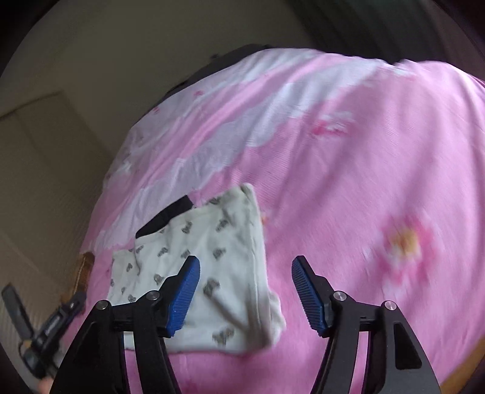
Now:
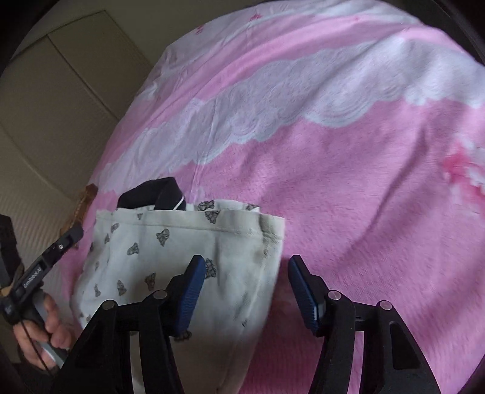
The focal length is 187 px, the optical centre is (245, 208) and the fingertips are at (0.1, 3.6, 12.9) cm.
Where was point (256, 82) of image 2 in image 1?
[217, 139]
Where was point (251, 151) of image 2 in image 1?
[226, 171]
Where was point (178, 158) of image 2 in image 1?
[176, 197]
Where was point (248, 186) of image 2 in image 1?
[230, 185]
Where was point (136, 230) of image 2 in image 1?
[162, 239]
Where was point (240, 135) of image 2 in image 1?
[217, 167]
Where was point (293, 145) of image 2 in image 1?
[246, 160]
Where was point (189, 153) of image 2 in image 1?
[185, 190]
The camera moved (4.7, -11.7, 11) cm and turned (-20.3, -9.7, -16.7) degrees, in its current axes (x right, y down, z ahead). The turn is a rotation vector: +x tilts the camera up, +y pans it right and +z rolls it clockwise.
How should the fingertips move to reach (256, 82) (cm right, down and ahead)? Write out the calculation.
In image 1: (217, 139)
Lens distortion: too large to triangulate
Depth ≈ 18.9 cm
Right of the camera ≈ 1.3 cm
Down from the camera ≈ -15.2 cm
From the fingertips = (right, down, depth) − fingertips = (1.3, -15.2, 18.9) − (0.1, 3.6, 12.9) = (1.2, -18.8, 6.0) cm
Is that point where the fingertips would close? no
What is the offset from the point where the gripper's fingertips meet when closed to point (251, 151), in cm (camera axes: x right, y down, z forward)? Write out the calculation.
In image 1: (226, 171)
Lens distortion: small
With the camera's turn undone = (226, 171) rotated by (20.3, 9.7, 16.7) degrees = (281, 94)
Parallax in y = 94 − 151 = -57 px
Pixels from centre = 94 − 208 = -114 px
Depth = (focal length × move down − pixels from centre × move ahead) / parallax = (187 × (-11.7) − (-114) × 11) / (-57) = (-2187.9 − (-1254)) / (-57) = -933.9 / (-57) = 16.4 cm
Right of the camera ≈ 0.5 cm
Down from the camera ≈ -5.2 cm
From the fingertips = (right, down, depth) − fingertips = (0.5, -5.2, 16.4) − (0.1, 3.6, 12.9) = (0.4, -8.8, 3.5) cm
Is that point where the fingertips would close? no
